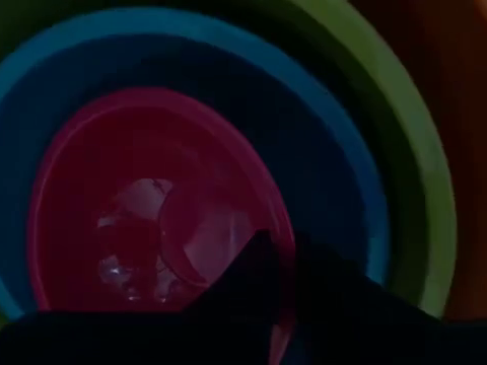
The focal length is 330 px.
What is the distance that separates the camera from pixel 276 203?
99 mm

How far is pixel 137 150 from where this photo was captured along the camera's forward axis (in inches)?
4.99

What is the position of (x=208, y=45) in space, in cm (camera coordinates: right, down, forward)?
(-1.1, -4.1, 9.9)

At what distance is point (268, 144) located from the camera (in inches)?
4.57

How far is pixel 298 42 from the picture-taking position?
0.313ft

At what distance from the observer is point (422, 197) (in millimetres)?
93

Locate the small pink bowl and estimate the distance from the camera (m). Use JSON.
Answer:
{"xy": [126, 192], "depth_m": 0.132}

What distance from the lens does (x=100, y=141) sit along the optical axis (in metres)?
0.124

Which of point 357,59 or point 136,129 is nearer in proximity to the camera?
point 357,59

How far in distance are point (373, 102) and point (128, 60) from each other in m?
0.079

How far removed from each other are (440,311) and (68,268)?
13.5cm

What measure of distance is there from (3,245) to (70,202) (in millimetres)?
30

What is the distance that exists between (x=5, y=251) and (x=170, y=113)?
86 mm

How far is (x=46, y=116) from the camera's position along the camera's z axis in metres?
0.121

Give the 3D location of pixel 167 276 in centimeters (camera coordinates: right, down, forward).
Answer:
(-3.1, 3.8, 13.4)

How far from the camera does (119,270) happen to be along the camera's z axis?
13.6 cm

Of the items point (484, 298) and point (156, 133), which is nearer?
point (484, 298)

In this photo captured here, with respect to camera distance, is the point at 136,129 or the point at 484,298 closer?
the point at 484,298
